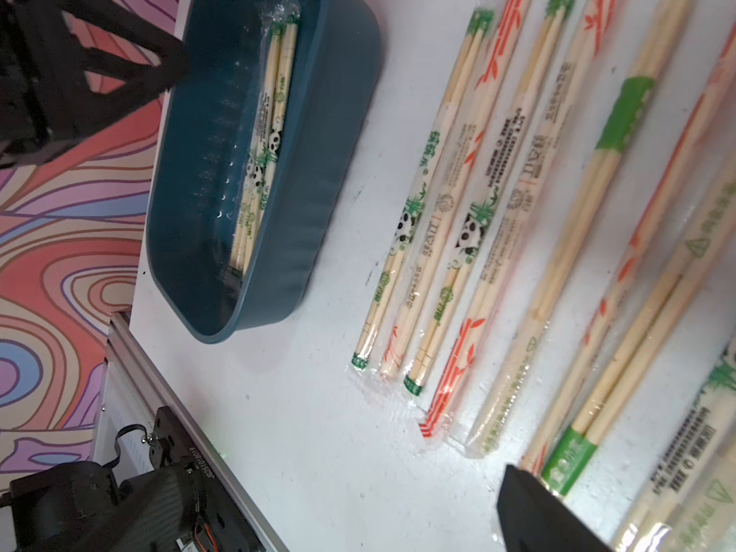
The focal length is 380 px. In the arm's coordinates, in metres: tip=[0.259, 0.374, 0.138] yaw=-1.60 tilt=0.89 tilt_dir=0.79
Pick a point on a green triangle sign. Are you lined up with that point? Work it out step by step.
Green triangle sign: pixel (715, 493)
Where the gripper would land if lowered vertically: (513, 408)
Gap right in the image: about 0.069 m
Gap up in the image: about -0.018 m
Image right, in the arm's axes = (cos(yaw), sin(yaw)) = (cos(-1.60), sin(-1.60)) = (-0.029, -1.000)
Image up, in the arm's axes = (-sin(yaw), cos(yaw)) = (1.000, -0.029)
Move = gap right * image right + gap up * image up = 0.069 * (-0.029, -1.000) + (-0.018) * (1.000, -0.029) = (-0.020, -0.068) m
Goal = tip + move = (0.259, 0.374) + (-0.020, -0.068) = (0.239, 0.306) m
Distance to move = sqrt((-0.020)^2 + (-0.068)^2) = 0.071 m
Lined up (within 0.02 m)? 0.071 >= 0.02, so no
